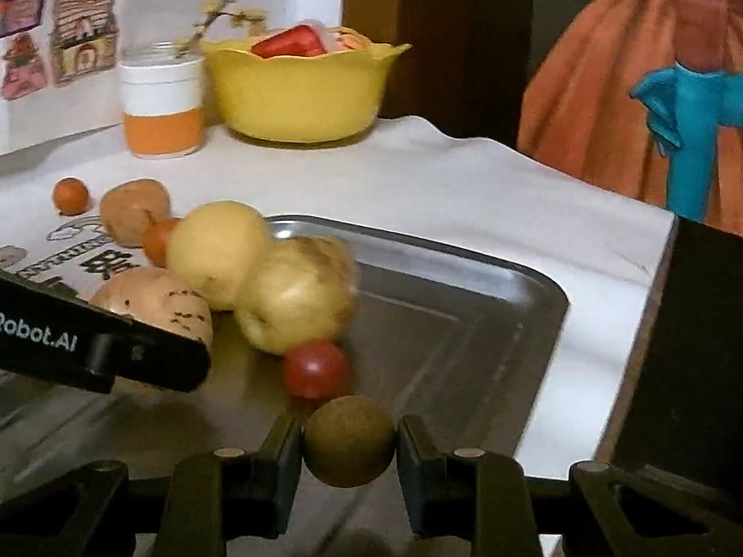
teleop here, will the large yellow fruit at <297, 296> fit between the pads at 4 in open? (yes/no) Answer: yes
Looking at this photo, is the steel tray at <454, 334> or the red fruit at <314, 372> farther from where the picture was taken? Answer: steel tray
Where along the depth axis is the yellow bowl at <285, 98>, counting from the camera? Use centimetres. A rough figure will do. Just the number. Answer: 49
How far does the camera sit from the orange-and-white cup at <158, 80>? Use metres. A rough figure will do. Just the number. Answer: 0.46
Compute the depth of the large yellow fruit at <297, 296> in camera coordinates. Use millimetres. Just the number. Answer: 229
